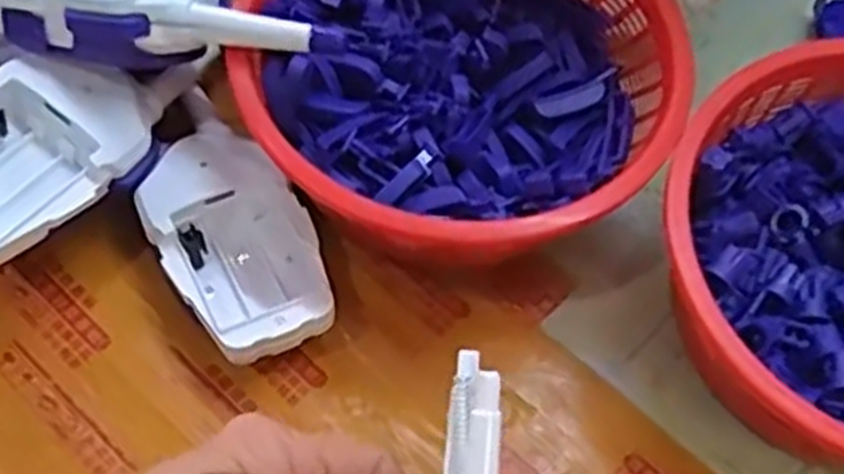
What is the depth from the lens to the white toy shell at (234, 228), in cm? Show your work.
Opposite edges: (172, 144), (304, 341)
True size across the line of sight: about 10.1 cm
Size in pixels = sqrt((304 - 172)^2 + (341 - 144)^2) = 237 px
Focal length: about 920 px
Depth = focal length * true size / size in pixels = 920 * 10.1 / 237 = 39.2 cm
